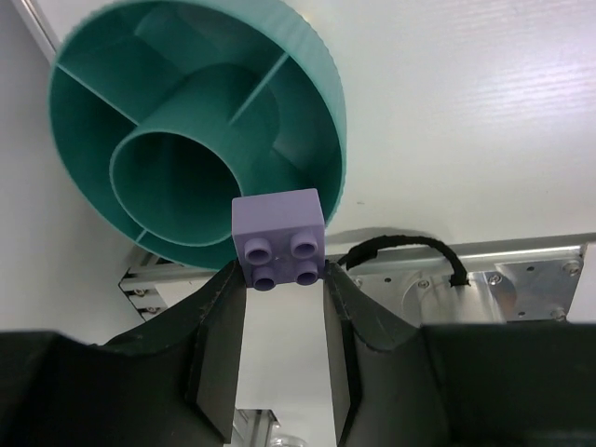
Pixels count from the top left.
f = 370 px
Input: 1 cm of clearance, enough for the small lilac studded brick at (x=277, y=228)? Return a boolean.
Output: False
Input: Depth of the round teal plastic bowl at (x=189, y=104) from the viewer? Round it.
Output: 16 cm.
